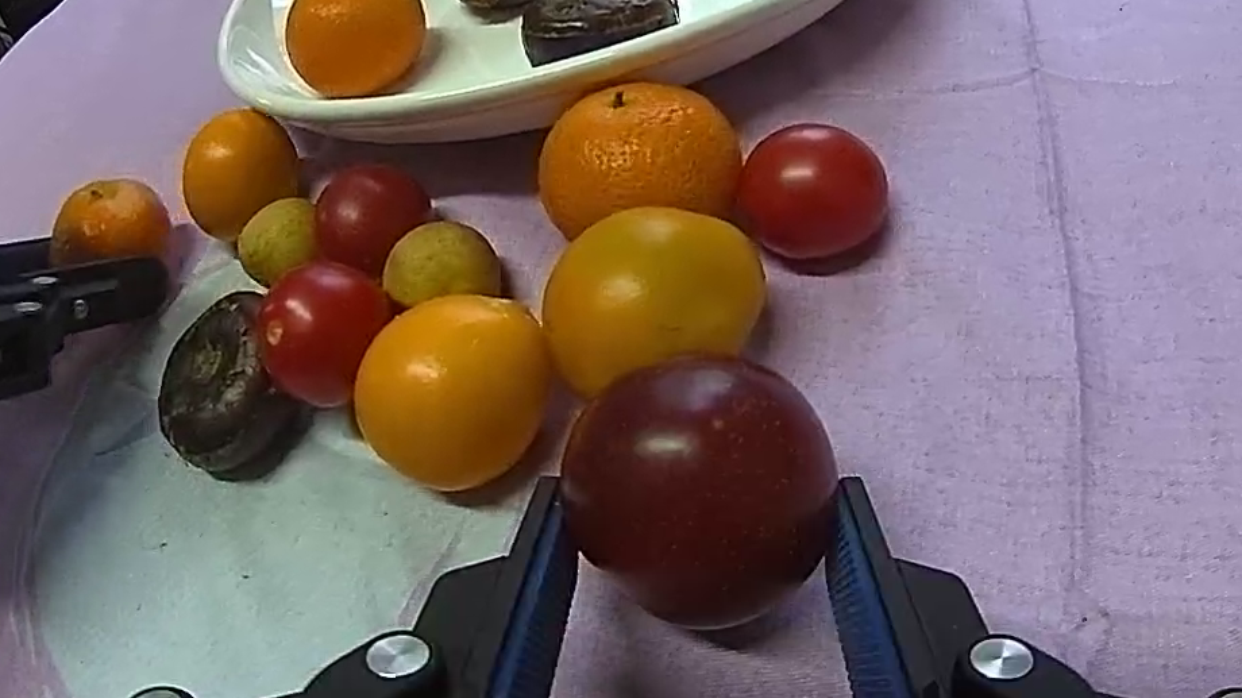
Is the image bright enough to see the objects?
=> Yes, the lighting is adequate and the objects are clearly visible.
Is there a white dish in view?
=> Yes, at the top.
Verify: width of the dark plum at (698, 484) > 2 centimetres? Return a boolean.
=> true
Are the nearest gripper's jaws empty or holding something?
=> They are holding a round, dark red fruit.
